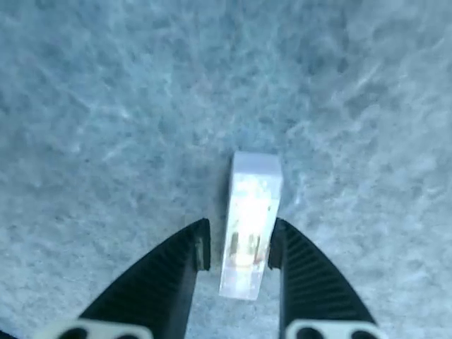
> To pick up the white block @ <248, 212>, how wide is it across? Answer in cm.
1.6
> I'd like the distance from the camera to the white block @ <248, 212>. Answer in cm.
11.0
